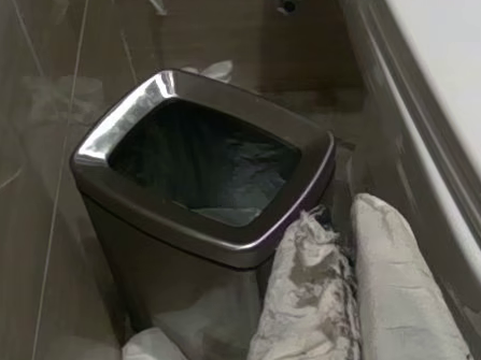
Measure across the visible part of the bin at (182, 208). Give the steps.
Physical size ≈ 27.9 cm
Edge pixels: (131, 320), (238, 88)
Apparent size = √((238 − 131)² + (320 − 88)²) = 255 px
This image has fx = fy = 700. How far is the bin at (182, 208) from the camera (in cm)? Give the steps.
Distance from the camera = focal length × physical size / apparent size = 700 × 27.9 / 255 = 76.6 cm
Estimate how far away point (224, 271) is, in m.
0.582
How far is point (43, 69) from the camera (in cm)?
60.5
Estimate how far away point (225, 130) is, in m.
0.691
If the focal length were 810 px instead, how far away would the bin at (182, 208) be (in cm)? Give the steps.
Distance from the camera = focal length × physical size / apparent size = 810 × 27.9 / 255 = 88.6 cm
